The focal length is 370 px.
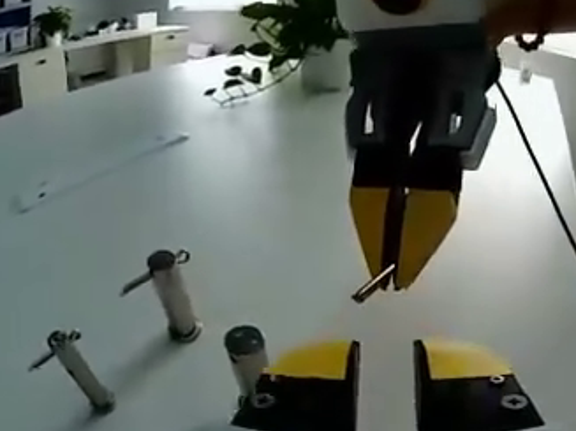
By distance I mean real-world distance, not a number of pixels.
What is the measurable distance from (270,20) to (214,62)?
1.496 ft

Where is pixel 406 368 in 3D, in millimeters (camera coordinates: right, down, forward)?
(72, 102, 221)

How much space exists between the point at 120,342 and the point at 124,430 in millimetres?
72

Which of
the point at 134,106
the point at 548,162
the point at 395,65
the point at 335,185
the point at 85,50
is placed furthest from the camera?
the point at 85,50

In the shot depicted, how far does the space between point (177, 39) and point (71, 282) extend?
10.776ft

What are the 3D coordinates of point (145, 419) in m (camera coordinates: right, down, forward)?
(-0.094, 0.123, 0.192)

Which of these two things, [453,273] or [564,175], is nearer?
[453,273]

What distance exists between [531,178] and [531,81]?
1.124m

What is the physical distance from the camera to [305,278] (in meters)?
0.303

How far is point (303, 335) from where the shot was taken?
0.252 m

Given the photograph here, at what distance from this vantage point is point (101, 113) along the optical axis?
2.317 ft

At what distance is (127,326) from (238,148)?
33.3cm

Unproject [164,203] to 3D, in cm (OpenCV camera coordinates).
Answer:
(-14.0, -1.1, 40.4)

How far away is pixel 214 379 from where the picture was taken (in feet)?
0.726

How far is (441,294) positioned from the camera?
0.277 metres

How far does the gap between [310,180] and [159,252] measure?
260 mm

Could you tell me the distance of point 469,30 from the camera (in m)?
0.148

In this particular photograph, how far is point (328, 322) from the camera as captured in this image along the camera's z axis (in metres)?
0.261

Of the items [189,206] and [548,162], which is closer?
[189,206]

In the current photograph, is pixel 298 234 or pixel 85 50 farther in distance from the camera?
pixel 85 50

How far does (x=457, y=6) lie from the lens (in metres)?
0.136

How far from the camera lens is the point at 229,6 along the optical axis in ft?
10.530

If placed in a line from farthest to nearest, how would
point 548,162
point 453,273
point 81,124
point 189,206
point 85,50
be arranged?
1. point 85,50
2. point 81,124
3. point 548,162
4. point 189,206
5. point 453,273
